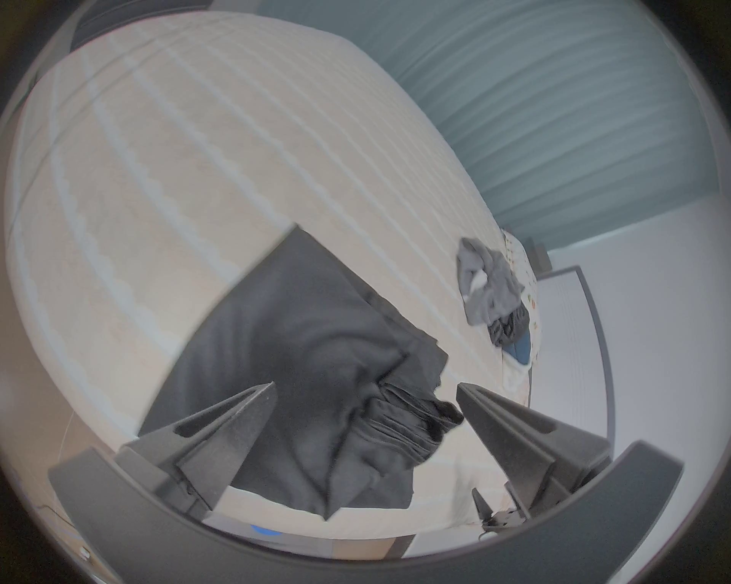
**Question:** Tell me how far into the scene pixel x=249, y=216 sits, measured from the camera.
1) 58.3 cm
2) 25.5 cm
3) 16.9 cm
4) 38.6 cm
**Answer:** 3

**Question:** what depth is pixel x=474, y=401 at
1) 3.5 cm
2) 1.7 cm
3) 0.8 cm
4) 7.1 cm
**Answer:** 4

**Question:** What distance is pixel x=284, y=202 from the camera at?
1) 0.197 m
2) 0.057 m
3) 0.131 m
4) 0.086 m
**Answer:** 1

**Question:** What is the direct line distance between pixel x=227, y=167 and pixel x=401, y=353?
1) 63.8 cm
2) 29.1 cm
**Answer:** 2

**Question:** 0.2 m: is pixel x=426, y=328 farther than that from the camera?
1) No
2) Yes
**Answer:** 2

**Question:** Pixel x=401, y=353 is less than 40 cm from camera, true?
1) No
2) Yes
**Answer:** 2

